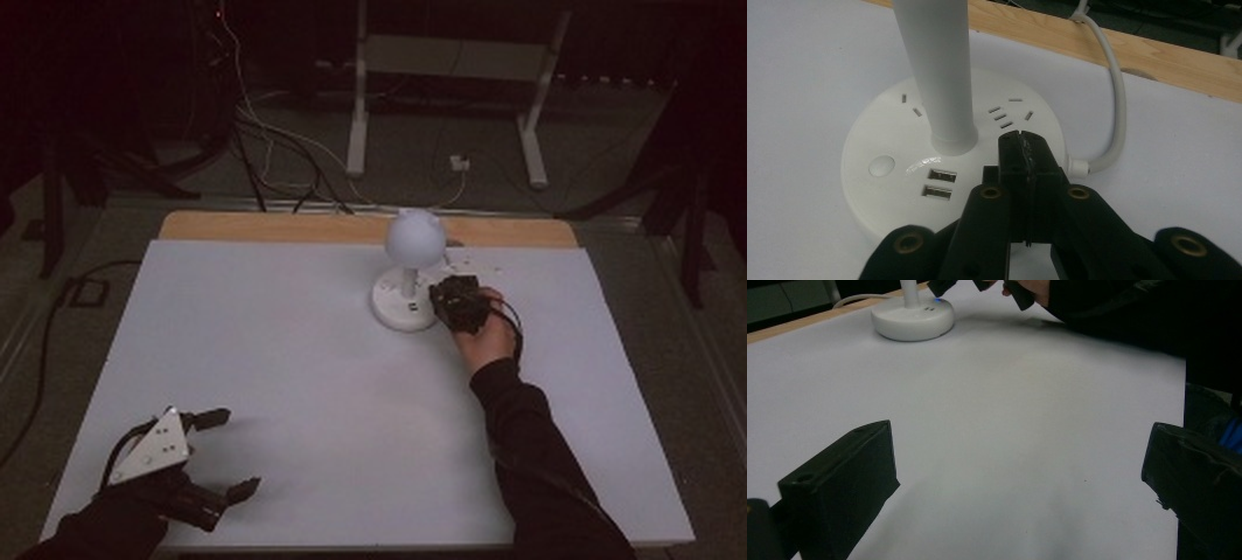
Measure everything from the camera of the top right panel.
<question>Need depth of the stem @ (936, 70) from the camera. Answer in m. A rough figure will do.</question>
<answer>Around 0.09 m.</answer>
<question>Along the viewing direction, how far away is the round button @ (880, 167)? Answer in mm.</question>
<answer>The camera is 122 mm from the round button @ (880, 167).</answer>
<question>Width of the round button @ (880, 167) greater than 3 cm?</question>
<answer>Nope.</answer>
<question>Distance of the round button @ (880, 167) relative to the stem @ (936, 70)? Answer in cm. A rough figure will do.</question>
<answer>Roughly 6 cm.</answer>
